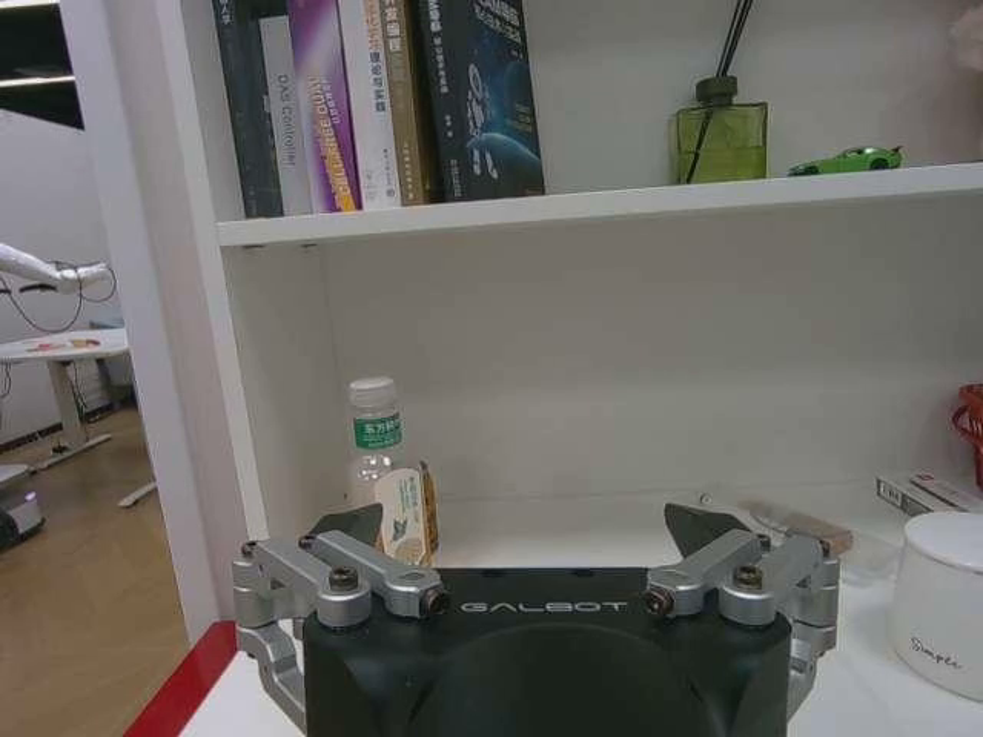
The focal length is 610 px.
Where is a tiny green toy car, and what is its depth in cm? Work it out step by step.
Location: (854, 160)
Edges: (800, 164), (901, 156)
Size in the image = sqrt((901 - 800)^2 + (164 - 156)^2) = 101 px
True size ≈ 8.3 cm
Distance from the camera = focal length * true size / size in the image = 610 * 8.3 / 101 = 50.1 cm
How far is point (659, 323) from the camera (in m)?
0.700
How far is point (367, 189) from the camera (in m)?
0.518
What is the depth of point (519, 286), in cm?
70.1
